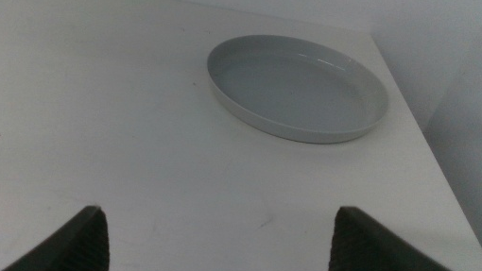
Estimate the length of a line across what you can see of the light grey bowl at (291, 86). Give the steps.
Real size ≈ 18.0 cm
Edge pixels: (207, 67), (384, 111)
Size in pixels = √((384 - 207)² + (111 - 67)²) = 182 px
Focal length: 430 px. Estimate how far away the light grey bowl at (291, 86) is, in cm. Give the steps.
Distance = focal length · real size / size in pixels = 430 · 18.0 / 182 = 42.5 cm
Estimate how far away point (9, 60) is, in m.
0.418
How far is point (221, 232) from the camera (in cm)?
28.3
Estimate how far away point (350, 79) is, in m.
0.477
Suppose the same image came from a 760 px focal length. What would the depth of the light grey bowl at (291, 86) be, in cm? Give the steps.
Distance = focal length · real size / size in pixels = 760 · 18.0 / 182 = 75.2 cm
